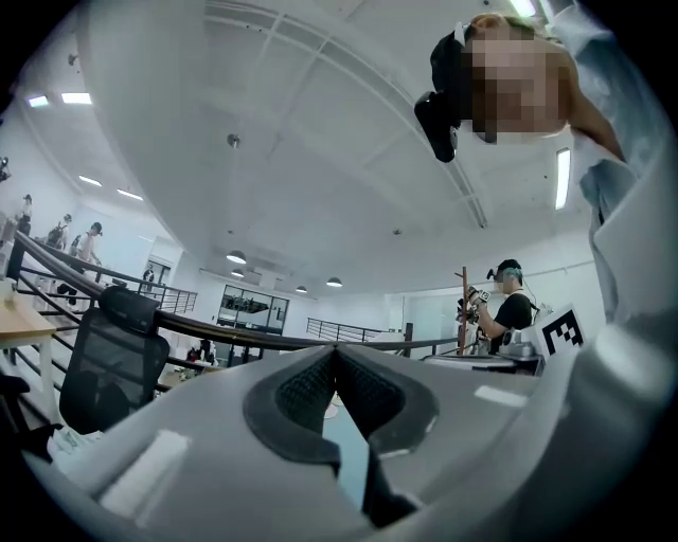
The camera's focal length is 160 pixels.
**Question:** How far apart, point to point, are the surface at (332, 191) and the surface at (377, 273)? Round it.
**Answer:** About 293 centimetres

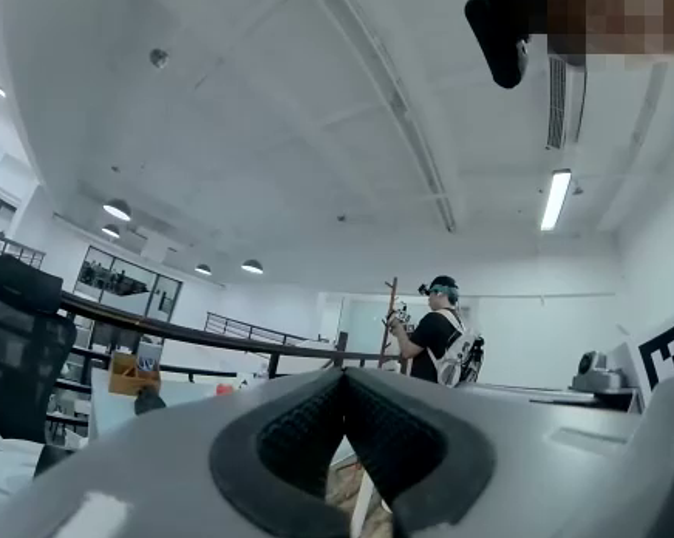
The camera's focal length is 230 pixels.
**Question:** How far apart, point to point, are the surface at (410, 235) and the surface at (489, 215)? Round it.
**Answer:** About 156 centimetres

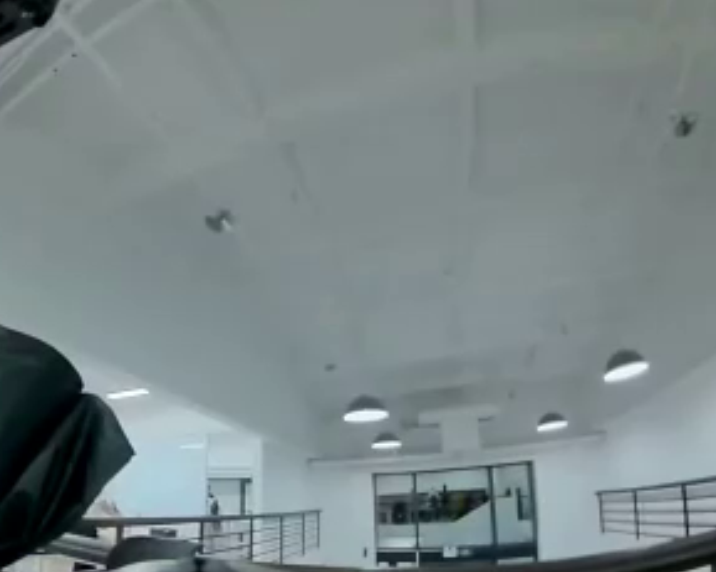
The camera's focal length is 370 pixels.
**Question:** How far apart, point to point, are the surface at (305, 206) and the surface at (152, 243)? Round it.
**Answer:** About 141 centimetres

